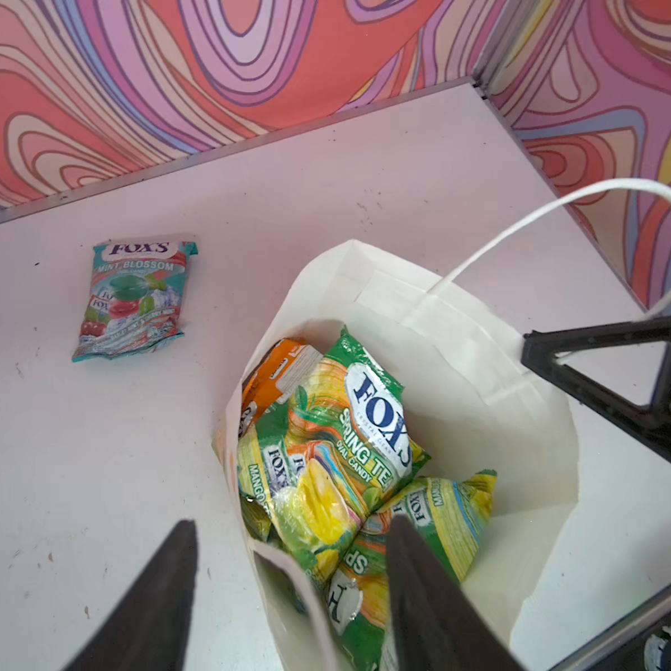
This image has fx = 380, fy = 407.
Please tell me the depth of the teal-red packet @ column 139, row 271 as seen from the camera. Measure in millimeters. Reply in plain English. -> The camera sees the teal-red packet @ column 139, row 271 at a depth of 461 millimeters.
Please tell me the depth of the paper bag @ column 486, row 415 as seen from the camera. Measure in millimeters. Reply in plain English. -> The camera sees the paper bag @ column 486, row 415 at a depth of 264 millimeters.
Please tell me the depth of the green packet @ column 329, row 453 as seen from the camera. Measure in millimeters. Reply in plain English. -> The camera sees the green packet @ column 329, row 453 at a depth of 252 millimeters.
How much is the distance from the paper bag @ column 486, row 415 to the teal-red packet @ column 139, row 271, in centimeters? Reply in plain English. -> Straight-line distance, the paper bag @ column 486, row 415 to the teal-red packet @ column 139, row 271: 39.6 centimeters.
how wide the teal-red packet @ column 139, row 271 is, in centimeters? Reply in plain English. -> From the image, the width of the teal-red packet @ column 139, row 271 is estimated at 11.1 centimeters.
